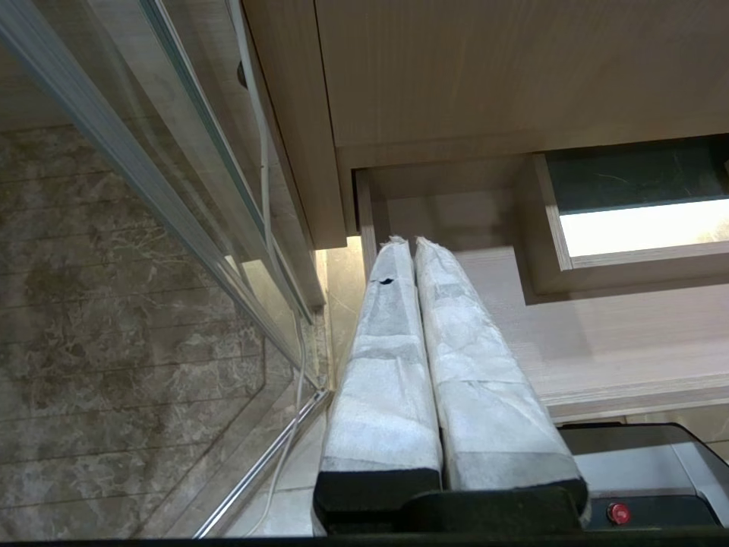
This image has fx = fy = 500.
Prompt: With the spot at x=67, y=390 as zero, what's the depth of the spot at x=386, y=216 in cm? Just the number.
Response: -14.5

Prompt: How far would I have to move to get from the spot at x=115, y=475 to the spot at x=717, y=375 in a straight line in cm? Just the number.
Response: 105.1

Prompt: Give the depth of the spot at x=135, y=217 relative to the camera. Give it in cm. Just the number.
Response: 110.8

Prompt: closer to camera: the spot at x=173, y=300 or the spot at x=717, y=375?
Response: spot at x=717, y=375

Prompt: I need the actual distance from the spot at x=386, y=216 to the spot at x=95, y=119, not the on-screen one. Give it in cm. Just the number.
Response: 64.7

